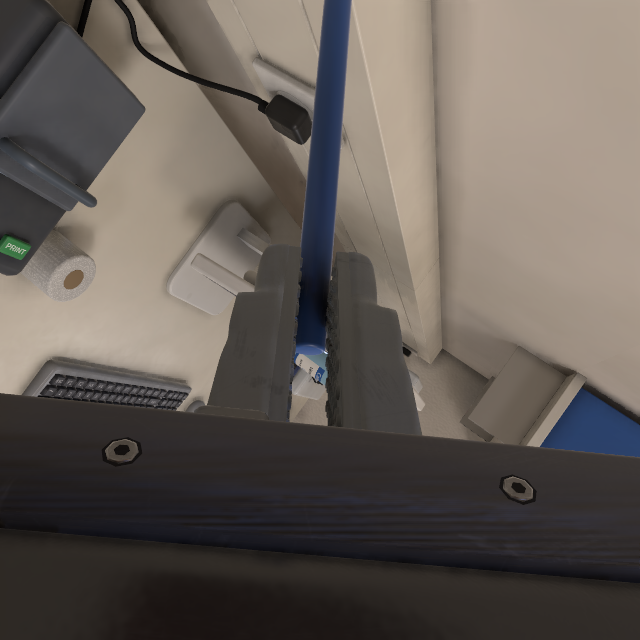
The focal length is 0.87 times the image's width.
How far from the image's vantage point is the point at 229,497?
0.216 ft

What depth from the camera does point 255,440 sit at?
7.4cm

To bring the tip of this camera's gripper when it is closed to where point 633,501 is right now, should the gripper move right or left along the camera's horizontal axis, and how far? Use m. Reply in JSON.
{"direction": "right", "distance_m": 0.042}

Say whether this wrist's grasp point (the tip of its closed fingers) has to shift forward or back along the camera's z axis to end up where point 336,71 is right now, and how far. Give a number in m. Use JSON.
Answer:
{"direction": "forward", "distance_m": 0.024}

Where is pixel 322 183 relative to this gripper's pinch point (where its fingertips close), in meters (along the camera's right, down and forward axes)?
(0.002, -0.030, 0.009)

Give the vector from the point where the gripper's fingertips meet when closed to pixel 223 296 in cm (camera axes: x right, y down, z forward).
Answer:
(-18.3, -3.3, 91.6)

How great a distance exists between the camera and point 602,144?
1.437 feet

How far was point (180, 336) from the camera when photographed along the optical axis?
1.058 metres

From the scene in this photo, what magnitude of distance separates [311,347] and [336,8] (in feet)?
0.402

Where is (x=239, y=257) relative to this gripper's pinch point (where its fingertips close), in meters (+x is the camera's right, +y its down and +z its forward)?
(-0.147, -0.103, 0.877)

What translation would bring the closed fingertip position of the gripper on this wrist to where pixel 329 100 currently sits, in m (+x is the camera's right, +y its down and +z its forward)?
(0.005, -0.059, 0.019)

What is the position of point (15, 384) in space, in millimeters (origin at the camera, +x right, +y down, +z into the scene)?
(-409, 87, 758)

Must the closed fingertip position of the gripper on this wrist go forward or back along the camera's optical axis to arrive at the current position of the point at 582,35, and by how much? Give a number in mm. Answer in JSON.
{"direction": "forward", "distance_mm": 191}

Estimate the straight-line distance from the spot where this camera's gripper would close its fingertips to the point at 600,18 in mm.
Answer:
291

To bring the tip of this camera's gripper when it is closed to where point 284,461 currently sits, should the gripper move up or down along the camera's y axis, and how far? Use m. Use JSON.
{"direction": "down", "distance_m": 0.030}

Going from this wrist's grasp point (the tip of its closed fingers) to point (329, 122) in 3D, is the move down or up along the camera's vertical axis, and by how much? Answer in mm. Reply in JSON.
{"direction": "up", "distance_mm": 51}

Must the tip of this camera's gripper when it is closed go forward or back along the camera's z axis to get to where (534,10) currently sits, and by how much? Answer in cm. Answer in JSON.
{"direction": "forward", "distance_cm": 19.8}

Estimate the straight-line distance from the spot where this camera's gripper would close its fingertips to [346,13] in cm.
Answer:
10.2
